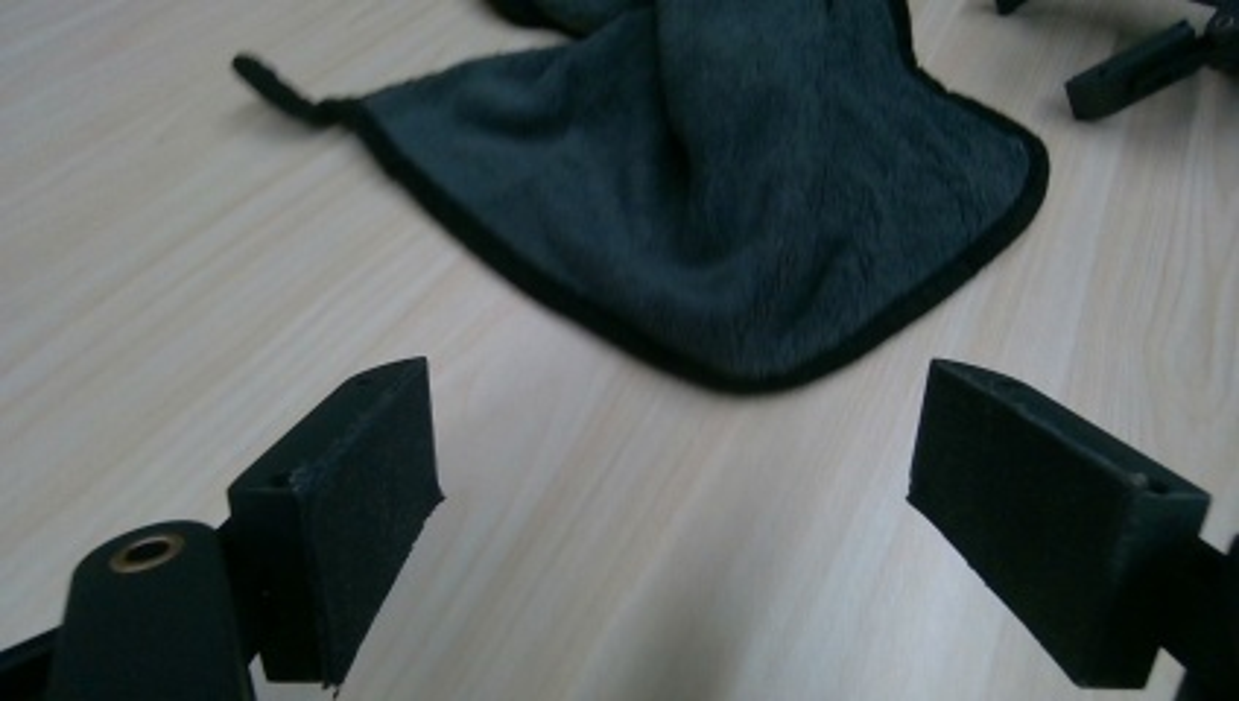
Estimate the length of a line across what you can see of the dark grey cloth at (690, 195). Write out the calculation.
True size: about 23.0 cm
Endpoints: (416, 195), (1041, 195)
Size in the image = 1041 - 416 = 625 px
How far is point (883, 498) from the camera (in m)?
0.17
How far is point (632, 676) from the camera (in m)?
0.14
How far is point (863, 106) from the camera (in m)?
0.25
